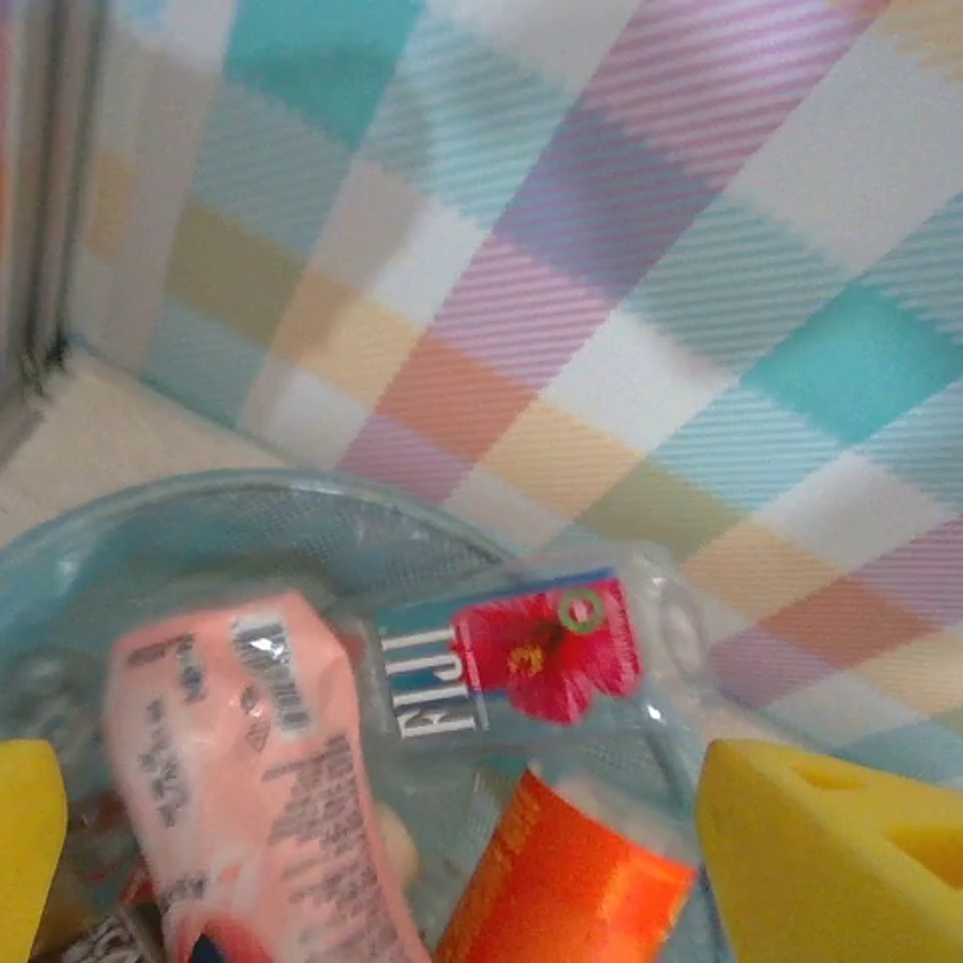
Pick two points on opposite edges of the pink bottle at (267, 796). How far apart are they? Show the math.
True size ≈ 6.4 cm
Edge pixels: (135, 831), (366, 771)
Size in pixels = sqrt((366 - 135)^2 + (831 - 771)^2) = 239 px
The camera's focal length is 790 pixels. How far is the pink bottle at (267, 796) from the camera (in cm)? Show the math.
Distance from the camera = focal length * true size / size in pixels = 790 * 6.4 / 239 = 21.2 cm
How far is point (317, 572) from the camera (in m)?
0.312
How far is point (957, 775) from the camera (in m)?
0.692
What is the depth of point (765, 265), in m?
0.421
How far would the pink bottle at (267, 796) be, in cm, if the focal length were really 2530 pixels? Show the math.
Distance from the camera = focal length * true size / size in pixels = 2530 * 6.4 / 239 = 67.7 cm
